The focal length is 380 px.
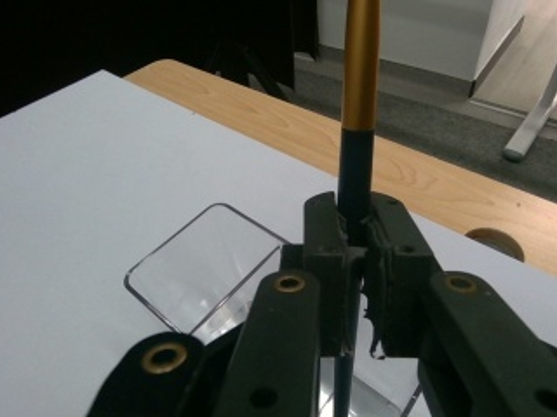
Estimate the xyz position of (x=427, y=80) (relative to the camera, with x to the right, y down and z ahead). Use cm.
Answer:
(62.2, -53.5, 152.4)

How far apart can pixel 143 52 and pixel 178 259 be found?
1.07 m

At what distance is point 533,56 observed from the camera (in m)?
1.60

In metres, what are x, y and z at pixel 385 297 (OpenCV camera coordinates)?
(0.022, 0.018, 0.074)

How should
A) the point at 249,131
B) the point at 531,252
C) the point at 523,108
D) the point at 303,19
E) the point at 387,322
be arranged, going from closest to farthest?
the point at 387,322 < the point at 531,252 < the point at 249,131 < the point at 523,108 < the point at 303,19

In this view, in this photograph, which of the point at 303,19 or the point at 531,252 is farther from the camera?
the point at 303,19

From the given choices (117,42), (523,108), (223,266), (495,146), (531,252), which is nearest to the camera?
(223,266)

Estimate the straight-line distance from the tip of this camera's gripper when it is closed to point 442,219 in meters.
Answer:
0.25

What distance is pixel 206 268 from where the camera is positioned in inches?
7.99

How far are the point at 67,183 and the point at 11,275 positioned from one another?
10.5 cm

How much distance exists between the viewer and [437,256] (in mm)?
274

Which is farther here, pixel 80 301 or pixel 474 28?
pixel 474 28

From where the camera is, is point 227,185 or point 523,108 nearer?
point 227,185

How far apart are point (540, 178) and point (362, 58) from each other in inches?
53.40

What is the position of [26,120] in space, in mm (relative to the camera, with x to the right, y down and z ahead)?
(-296, -104, 476)

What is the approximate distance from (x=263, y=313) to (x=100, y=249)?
298 mm

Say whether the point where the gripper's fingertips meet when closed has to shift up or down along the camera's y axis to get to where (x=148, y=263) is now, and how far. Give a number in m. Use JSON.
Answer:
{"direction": "down", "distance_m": 0.019}

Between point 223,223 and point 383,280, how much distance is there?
135mm

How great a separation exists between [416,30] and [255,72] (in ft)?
2.15

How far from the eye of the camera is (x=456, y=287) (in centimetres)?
6.8

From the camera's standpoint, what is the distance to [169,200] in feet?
1.16

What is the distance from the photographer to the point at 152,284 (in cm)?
18.4

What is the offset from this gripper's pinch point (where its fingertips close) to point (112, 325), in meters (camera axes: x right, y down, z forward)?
(-0.135, 0.076, 0.164)

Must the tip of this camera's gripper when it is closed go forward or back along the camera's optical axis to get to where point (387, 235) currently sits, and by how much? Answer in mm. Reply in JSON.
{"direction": "back", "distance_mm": 29}

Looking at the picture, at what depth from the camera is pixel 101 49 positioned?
1.00 meters

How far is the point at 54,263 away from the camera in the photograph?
0.32 metres

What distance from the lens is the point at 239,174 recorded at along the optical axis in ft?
1.21
